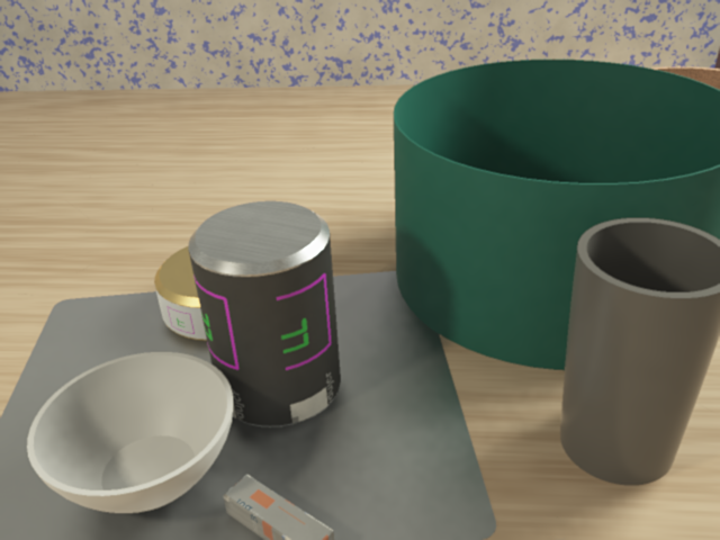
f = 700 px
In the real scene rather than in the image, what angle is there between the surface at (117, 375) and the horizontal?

72 degrees.

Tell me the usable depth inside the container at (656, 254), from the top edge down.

11.2 cm.

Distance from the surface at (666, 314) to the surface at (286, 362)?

18.7 cm.

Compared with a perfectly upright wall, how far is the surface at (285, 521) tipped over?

90 degrees.

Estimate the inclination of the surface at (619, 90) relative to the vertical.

0 degrees.

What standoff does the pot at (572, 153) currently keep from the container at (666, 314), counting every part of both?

2.4 cm.

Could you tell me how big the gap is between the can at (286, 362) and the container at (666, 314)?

12.3 cm.

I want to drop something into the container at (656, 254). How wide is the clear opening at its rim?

6.0 cm.

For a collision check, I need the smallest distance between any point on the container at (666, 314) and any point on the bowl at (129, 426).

16.8 cm.

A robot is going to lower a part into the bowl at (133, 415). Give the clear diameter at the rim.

9.3 cm.

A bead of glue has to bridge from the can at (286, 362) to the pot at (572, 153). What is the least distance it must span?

7.2 cm.

